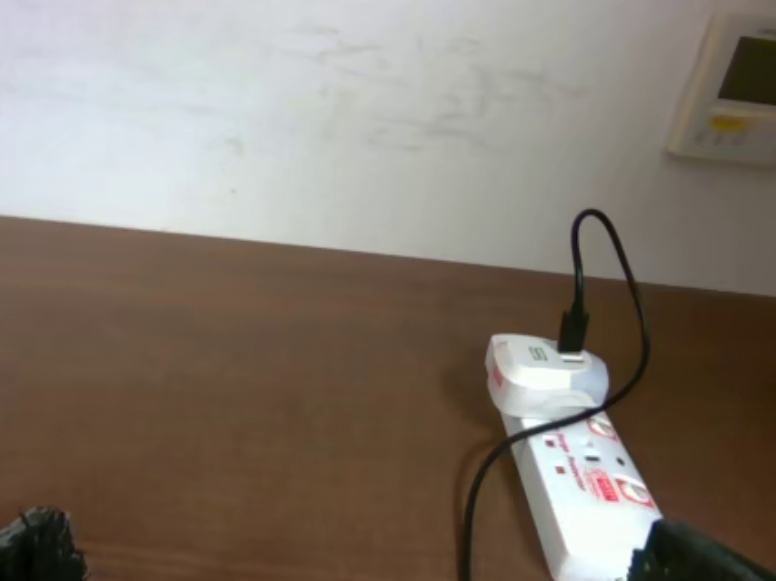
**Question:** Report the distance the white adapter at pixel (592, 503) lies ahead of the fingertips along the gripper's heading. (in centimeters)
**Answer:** 16.8

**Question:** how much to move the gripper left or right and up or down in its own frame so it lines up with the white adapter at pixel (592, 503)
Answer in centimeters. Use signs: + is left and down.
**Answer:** [-11.8, 13.9]

